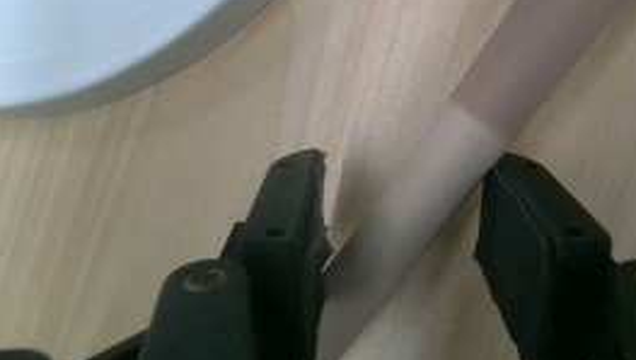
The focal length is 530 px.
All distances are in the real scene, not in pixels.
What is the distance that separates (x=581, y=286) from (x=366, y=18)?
0.253 ft

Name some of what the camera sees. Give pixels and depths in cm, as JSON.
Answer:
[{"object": "handle", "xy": [518, 61], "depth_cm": 8.3}]

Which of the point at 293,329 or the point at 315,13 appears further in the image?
the point at 315,13

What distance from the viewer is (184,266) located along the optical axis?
7.5 cm

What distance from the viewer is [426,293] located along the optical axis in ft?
0.38

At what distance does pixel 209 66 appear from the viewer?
13.1cm

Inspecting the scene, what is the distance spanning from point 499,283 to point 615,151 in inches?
1.77

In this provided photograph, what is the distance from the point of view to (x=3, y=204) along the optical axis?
5.76 inches

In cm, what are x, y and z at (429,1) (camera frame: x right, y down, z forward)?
(2.5, -4.1, 11.6)

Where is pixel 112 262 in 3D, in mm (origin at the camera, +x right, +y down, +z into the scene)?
(-52, 21, 138)

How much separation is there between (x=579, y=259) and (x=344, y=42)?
0.07 m

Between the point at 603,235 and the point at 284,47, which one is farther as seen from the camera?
the point at 284,47

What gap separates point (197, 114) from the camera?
132 mm

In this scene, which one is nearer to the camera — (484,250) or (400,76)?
(484,250)

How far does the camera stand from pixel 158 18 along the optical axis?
4.84 inches

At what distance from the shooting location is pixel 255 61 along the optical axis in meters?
0.13

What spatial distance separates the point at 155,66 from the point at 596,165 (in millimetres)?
103

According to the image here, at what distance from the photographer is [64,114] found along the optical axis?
5.57 inches
